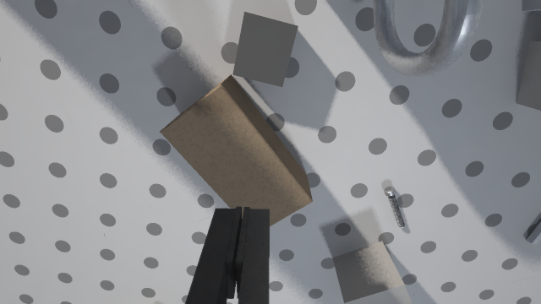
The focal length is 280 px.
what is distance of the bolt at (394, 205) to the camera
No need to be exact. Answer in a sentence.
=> Along the camera's viewing axis, the bolt at (394, 205) is 21 cm out.
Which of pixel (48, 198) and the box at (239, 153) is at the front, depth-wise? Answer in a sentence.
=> Of pixel (48, 198) and the box at (239, 153), the lower depth value goes to the box at (239, 153).
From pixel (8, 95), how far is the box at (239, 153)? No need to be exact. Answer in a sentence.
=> distance from pixel (8, 95) to the box at (239, 153) is roughly 17 cm
